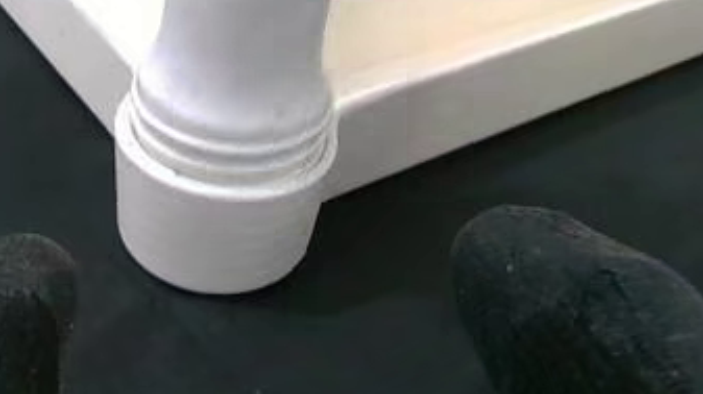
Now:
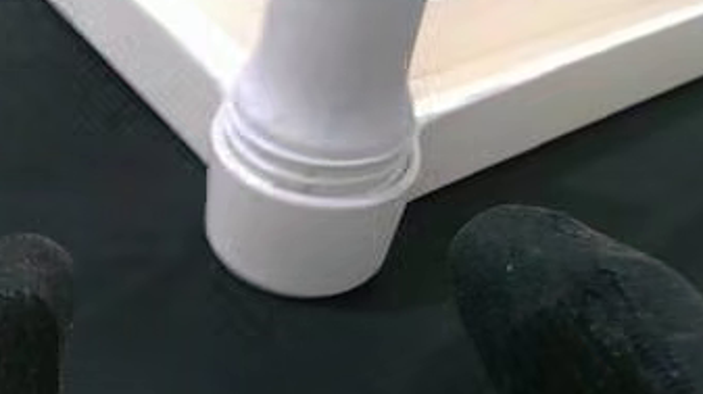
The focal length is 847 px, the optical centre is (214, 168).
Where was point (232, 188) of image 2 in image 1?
moved
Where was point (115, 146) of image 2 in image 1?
[77, 173]
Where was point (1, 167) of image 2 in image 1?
out of view
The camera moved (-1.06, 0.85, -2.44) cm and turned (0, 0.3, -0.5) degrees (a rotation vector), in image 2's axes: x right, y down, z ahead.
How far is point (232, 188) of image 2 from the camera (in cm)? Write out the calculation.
In image 1: it moved, so can't triangulate
Depth by eye ≈ 21.7 cm
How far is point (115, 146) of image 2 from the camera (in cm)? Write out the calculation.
In image 1: (77, 173)
Lens distortion: small
Without the rotation = (77, 173) rotated by (0, -0.3, 0.5) degrees = (72, 172)
Shift in x = 72 − 115 = -43 px
Pixels from centre = 72 − 214 = -142 px
Depth = (focal length × move right − pixels from centre × move ahead) / shift = (847 × (-1.06) − (-142) × (-2.44)) / (-43) = (-897.82 − 346.48) / (-43) = -1244.3 / (-43) = 28.9 cm
